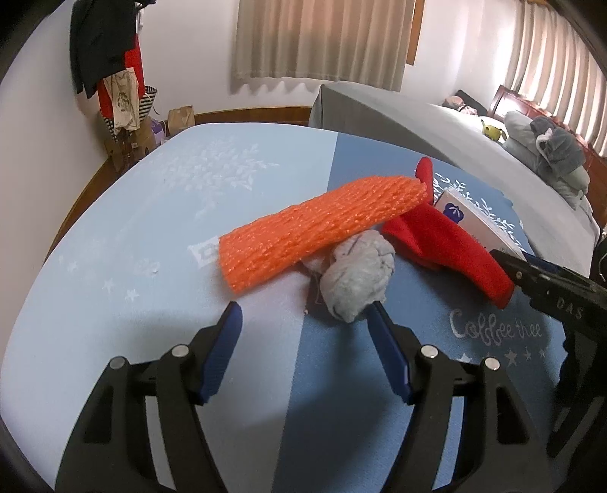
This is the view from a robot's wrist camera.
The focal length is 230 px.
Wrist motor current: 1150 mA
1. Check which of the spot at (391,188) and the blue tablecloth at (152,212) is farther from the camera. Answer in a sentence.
The blue tablecloth at (152,212) is the farther one.
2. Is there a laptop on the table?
No, there is no laptop on the table.
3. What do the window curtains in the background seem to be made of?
They seem to be made of fabric.
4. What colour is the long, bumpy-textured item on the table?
Bright orange
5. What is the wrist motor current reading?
1150 mA
